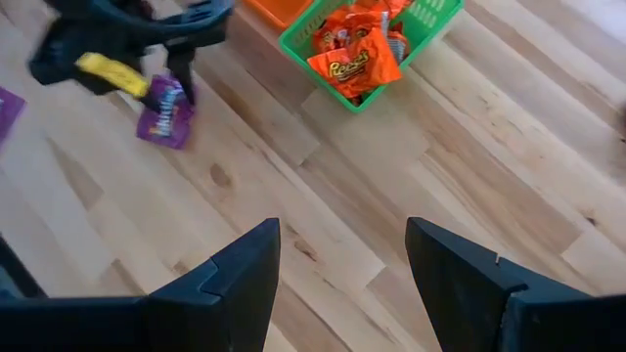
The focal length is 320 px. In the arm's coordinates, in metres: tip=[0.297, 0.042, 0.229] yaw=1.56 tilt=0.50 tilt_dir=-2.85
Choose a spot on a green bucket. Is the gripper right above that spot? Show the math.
Green bucket: pixel (424, 19)
Going straight down, the gripper lands at: (365, 219)
Offset right in the picture ≈ 0.070 m
Offset up in the picture ≈ 0.221 m
Picture right, in the arm's axes = (cos(yaw), sin(yaw)) = (cos(1.56), sin(1.56)) = (0.011, 1.000)
Picture up, in the arm's axes = (-sin(yaw), cos(yaw)) = (-1.000, 0.011)
Move = offset right · picture right + offset up · picture up = 0.070 · (0.011, 1.000) + 0.221 · (-1.000, 0.011) = (-0.220, 0.072) m
Goal = tip + move = (0.297, 0.042) + (-0.220, 0.072) = (0.077, 0.114) m
Distance to move = √((-0.220)² + 0.072²) = 0.231 m
Lined up (within 0.02 m)? 0.231 ≥ 0.02, so no
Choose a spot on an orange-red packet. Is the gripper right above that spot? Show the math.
Orange-red packet: pixel (357, 67)
Going straight down, the gripper lands at: (365, 219)
Offset right in the picture ≈ -0.004 m
Offset up in the picture ≈ 0.146 m
Picture right, in the arm's axes = (cos(yaw), sin(yaw)) = (cos(1.56), sin(1.56)) = (0.011, 1.000)
Picture up, in the arm's axes = (-sin(yaw), cos(yaw)) = (-1.000, 0.011)
Move = offset right · picture right + offset up · picture up = -0.004 · (0.011, 1.000) + 0.146 · (-1.000, 0.011) = (-0.146, -0.002) m
Goal = tip + move = (0.297, 0.042) + (-0.146, -0.002) = (0.151, 0.040) m
Distance to move = √((-0.146)² + (-0.002)²) = 0.146 m
Lined up (within 0.02 m)? 0.146 ≥ 0.02, so no
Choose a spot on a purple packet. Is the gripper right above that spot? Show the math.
Purple packet: pixel (163, 128)
Going straight down, the gripper lands at: (365, 219)
Offset right in the picture ≈ -0.234 m
Offset up in the picture ≈ 0.106 m
Picture right, in the arm's axes = (cos(yaw), sin(yaw)) = (cos(1.56), sin(1.56)) = (0.011, 1.000)
Picture up, in the arm's axes = (-sin(yaw), cos(yaw)) = (-1.000, 0.011)
Move = offset right · picture right + offset up · picture up = -0.234 · (0.011, 1.000) + 0.106 · (-1.000, 0.011) = (-0.109, -0.233) m
Goal = tip + move = (0.297, 0.042) + (-0.109, -0.233) = (0.188, -0.191) m
Distance to move = √((-0.109)² + (-0.233)²) = 0.257 m
Lined up (within 0.02 m)? 0.257 ≥ 0.02, so no
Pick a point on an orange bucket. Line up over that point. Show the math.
Orange bucket: pixel (279, 16)
Going straight down, the gripper lands at: (365, 219)
Offset right in the picture ≈ -0.099 m
Offset up in the picture ≈ 0.244 m
Picture right, in the arm's axes = (cos(yaw), sin(yaw)) = (cos(1.56), sin(1.56)) = (0.011, 1.000)
Picture up, in the arm's axes = (-sin(yaw), cos(yaw)) = (-1.000, 0.011)
Move = offset right · picture right + offset up · picture up = -0.099 · (0.011, 1.000) + 0.244 · (-1.000, 0.011) = (-0.245, -0.096) m
Goal = tip + move = (0.297, 0.042) + (-0.245, -0.096) = (0.052, -0.054) m
Distance to move = √((-0.245)² + (-0.096)²) = 0.263 m
Lined up before the move (within 0.02 m)? 0.263 ≥ 0.02, so no
